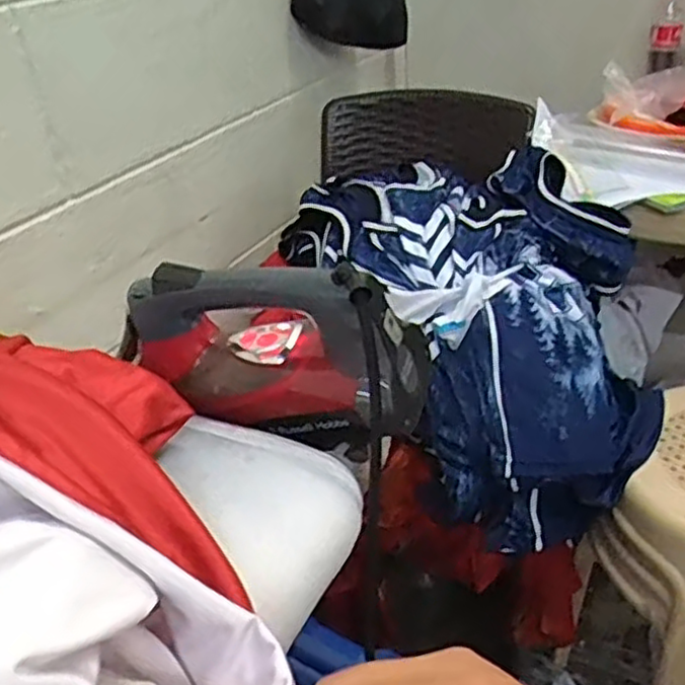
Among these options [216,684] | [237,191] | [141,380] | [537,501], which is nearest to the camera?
[216,684]

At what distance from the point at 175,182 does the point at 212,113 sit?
121 mm

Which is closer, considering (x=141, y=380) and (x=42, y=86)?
(x=141, y=380)

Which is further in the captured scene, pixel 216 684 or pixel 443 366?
pixel 443 366

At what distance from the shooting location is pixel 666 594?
0.772m

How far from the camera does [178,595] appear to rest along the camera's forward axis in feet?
1.133

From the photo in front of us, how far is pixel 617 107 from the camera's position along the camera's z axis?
3.740ft

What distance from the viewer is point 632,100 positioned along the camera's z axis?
44.33 inches

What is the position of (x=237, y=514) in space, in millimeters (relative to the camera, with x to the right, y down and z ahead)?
(-68, 111, 460)

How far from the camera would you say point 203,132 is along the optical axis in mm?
1040

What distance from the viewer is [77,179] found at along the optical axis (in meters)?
0.860

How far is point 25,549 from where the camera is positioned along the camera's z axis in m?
0.327

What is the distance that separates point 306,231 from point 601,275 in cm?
40.5

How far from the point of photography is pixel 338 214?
0.926 meters

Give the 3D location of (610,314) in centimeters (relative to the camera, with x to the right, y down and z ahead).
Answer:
(42.2, -4.4, 111.4)

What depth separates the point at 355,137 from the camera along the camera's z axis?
116.3 centimetres

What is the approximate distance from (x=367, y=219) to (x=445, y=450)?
297mm

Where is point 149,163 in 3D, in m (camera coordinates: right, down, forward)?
(-0.253, -0.234, 0.964)

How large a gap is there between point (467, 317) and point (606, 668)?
72.9cm

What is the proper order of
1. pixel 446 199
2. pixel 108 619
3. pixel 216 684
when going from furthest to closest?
pixel 446 199, pixel 216 684, pixel 108 619

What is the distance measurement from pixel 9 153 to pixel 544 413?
63.6 centimetres

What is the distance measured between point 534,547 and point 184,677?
53.1 centimetres

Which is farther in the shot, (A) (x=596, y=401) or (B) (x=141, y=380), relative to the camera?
(A) (x=596, y=401)
